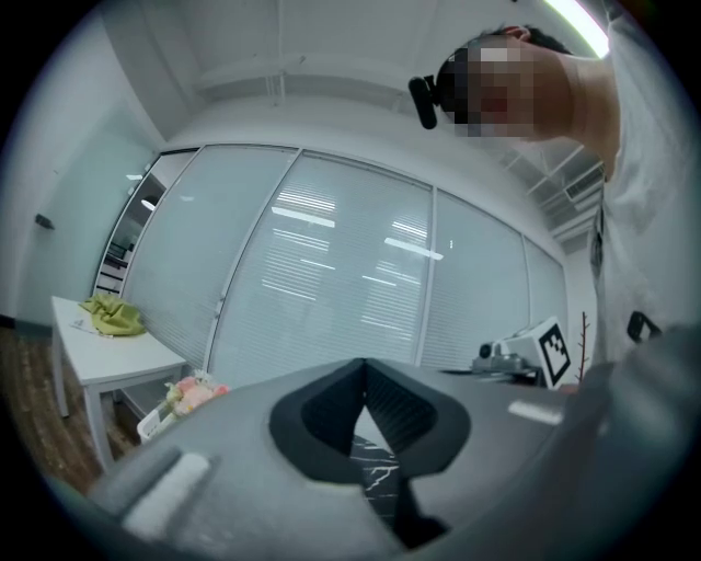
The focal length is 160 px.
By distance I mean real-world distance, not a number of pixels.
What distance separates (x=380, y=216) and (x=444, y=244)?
0.480 meters

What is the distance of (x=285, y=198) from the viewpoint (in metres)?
0.967

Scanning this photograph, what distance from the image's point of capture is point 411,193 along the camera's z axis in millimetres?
1128

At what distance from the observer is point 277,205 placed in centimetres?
94.7

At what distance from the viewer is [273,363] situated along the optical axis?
746mm

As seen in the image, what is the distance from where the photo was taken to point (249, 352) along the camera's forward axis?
0.736 m

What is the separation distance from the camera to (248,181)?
37.47 inches

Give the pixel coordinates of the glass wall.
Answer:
(328,286)

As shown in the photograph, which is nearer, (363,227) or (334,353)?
(334,353)

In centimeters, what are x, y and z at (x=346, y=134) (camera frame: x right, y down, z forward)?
(-8.6, -129.3, 117.8)

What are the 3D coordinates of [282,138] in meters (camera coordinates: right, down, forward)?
(-0.630, -1.202, 1.074)

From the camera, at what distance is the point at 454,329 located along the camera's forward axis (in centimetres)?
91.9

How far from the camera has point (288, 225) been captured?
92.9cm

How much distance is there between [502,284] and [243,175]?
214.3 centimetres

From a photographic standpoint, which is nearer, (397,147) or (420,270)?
(420,270)

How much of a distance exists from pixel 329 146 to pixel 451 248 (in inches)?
48.93

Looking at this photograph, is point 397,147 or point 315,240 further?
point 397,147

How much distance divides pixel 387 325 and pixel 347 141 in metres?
1.469
